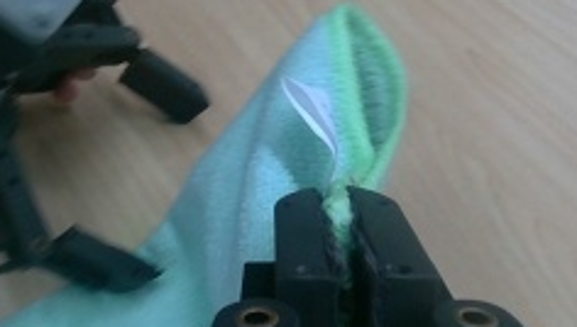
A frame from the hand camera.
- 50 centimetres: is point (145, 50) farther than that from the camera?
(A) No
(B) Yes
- (A)
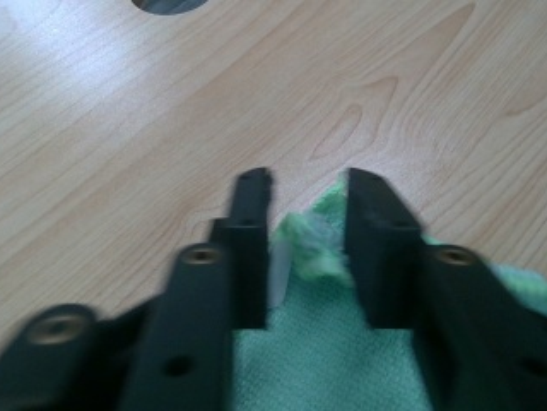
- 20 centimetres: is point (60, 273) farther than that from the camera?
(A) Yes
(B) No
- (B)
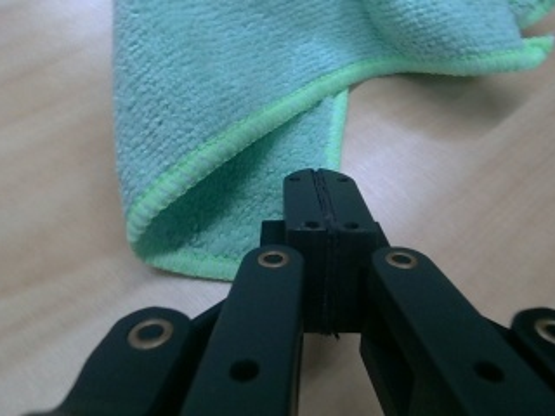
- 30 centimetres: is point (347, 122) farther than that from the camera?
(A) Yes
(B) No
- (B)
